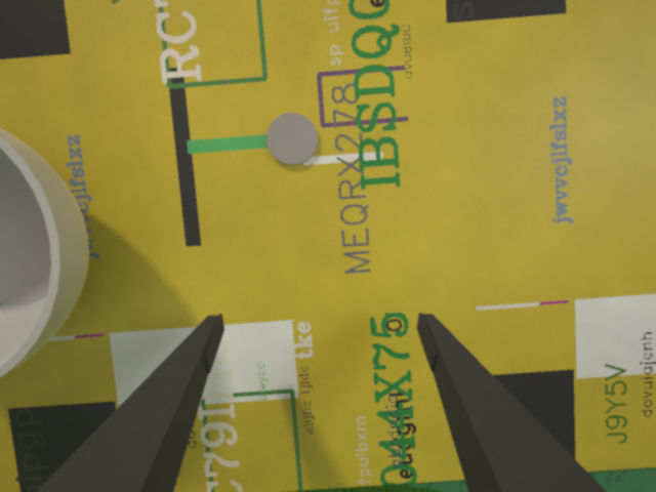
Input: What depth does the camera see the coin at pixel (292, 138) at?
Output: 0.163 m
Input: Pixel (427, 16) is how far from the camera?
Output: 0.160 m
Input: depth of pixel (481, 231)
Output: 0.167 m
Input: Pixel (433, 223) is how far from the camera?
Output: 0.167 m
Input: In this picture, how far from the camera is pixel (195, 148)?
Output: 0.165 m
